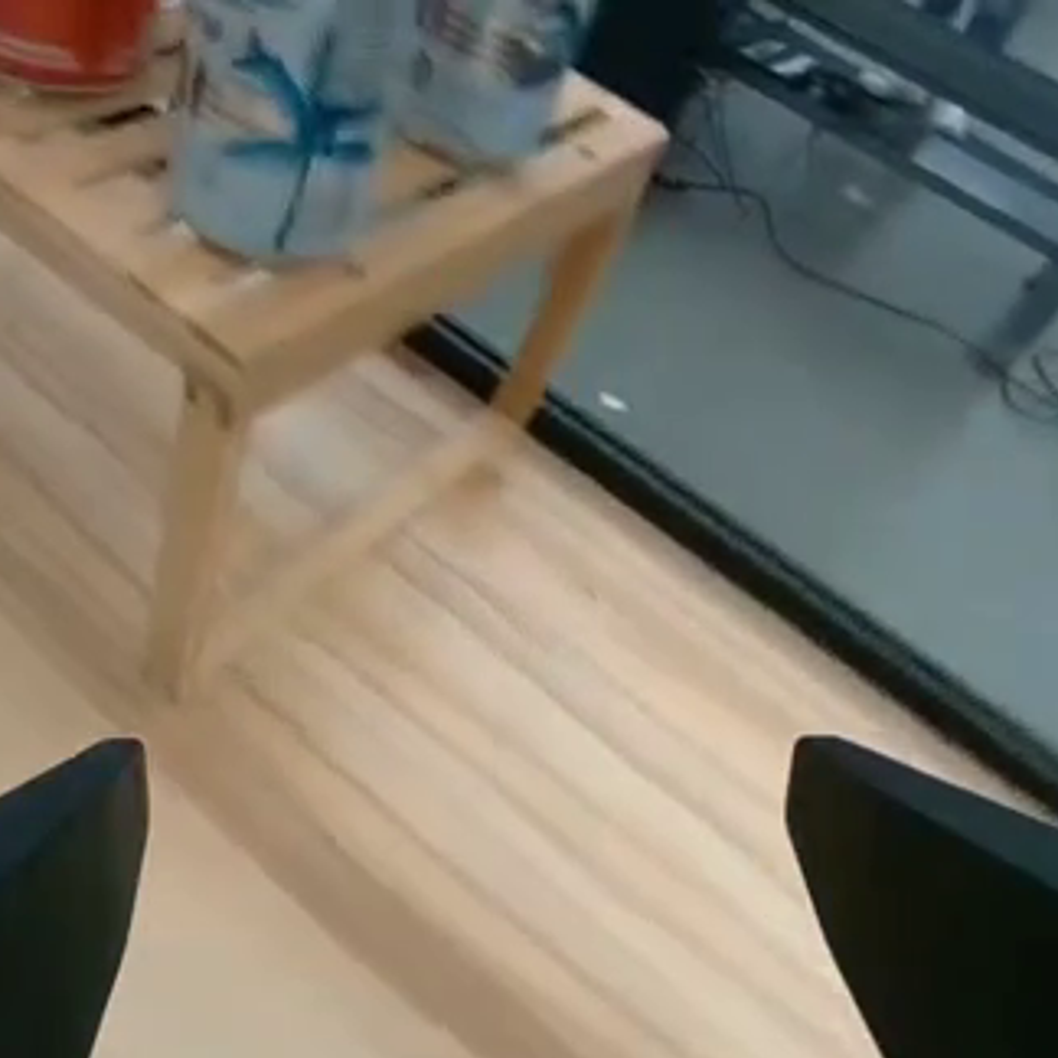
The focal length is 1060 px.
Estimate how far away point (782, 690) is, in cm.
48.8
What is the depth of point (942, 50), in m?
2.316
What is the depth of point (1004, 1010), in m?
0.076
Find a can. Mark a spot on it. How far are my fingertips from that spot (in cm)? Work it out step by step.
Where the fingertips would meet: at (480, 775), depth ≈ 10.9 cm
Can: at (292, 60), depth ≈ 25.4 cm
Forward = object depth - fingertip depth = 25.4 - 10.9 = 14.5 cm
Right of the fingertips ≈ -3.1 cm
Down from the fingertips ≈ -14.7 cm
Distance = √(forward² + right² + down²) = √(14.5² + (-3.1)² + (-14.7)²) = 20.9 cm
